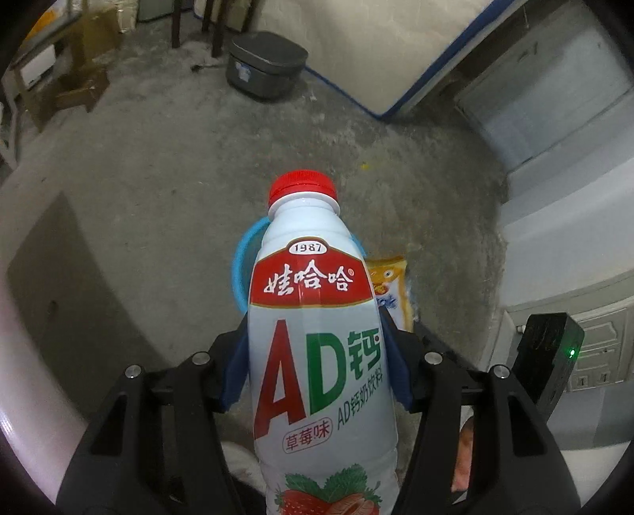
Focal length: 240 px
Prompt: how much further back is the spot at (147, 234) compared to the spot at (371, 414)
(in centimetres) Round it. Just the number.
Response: 43

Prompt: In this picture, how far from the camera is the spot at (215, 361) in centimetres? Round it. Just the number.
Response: 8

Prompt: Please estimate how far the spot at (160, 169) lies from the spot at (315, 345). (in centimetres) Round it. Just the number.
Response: 71

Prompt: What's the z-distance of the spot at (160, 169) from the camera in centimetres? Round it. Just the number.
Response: 56

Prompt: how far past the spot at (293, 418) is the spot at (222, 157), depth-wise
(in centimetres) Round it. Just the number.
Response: 58

